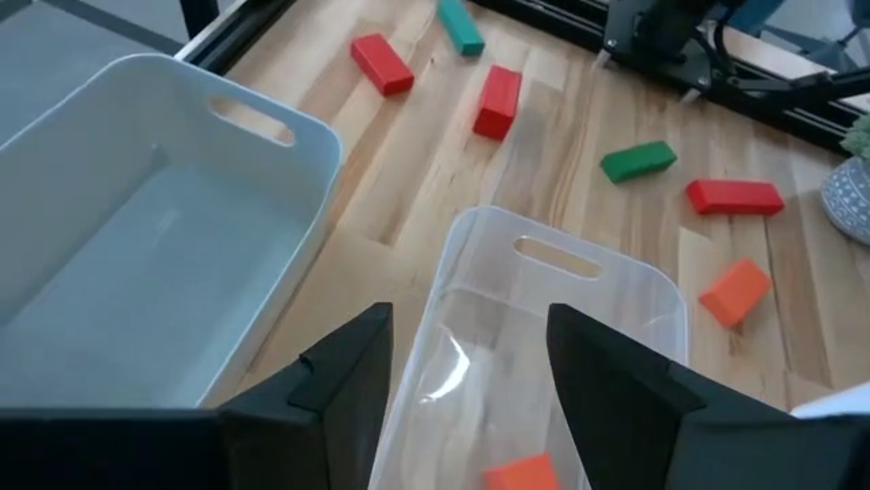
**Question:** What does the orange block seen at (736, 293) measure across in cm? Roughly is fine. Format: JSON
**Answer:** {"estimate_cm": 3}

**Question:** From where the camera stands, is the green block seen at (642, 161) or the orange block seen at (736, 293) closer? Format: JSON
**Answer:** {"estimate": "orange block"}

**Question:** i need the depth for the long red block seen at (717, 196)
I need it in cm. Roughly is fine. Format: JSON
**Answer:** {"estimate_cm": 40}

